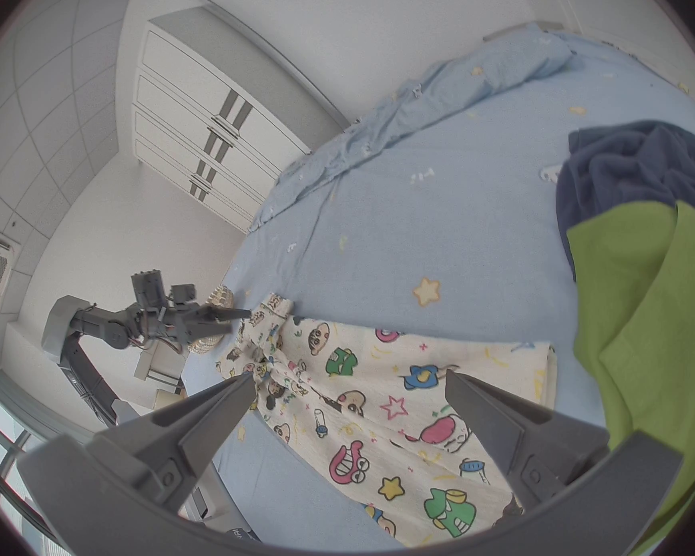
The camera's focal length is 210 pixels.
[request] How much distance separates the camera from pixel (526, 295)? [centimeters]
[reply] Roughly 15.8 cm.
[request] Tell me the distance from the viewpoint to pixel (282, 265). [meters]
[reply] Roughly 0.580 m.
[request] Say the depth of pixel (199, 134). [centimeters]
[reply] Roughly 116.3 cm.
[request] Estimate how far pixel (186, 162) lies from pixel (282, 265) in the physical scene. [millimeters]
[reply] Roughly 1859 mm.
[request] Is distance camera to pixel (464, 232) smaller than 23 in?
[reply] Yep.
